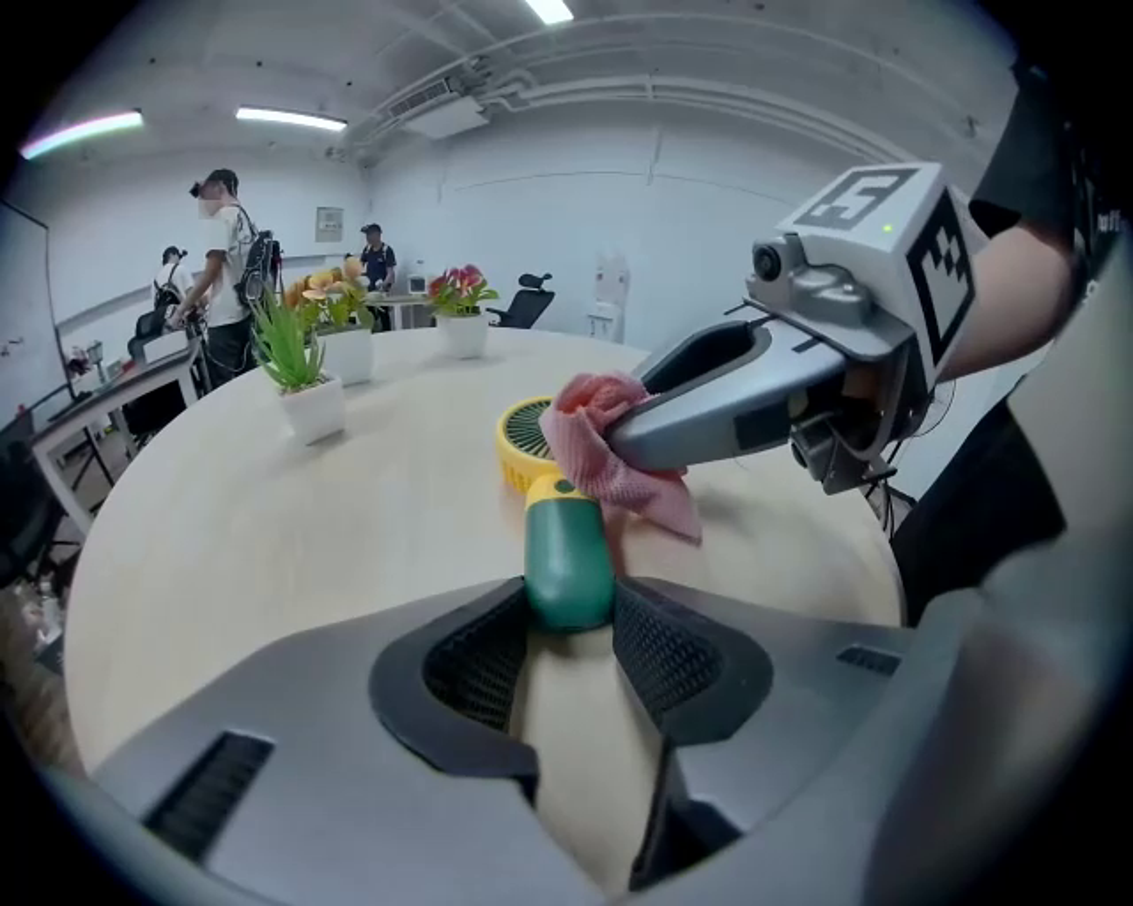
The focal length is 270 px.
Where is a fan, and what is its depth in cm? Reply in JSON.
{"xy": [567, 552], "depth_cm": 10.9}
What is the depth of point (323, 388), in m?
0.168
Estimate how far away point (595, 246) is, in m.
2.336
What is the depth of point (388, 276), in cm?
300.2
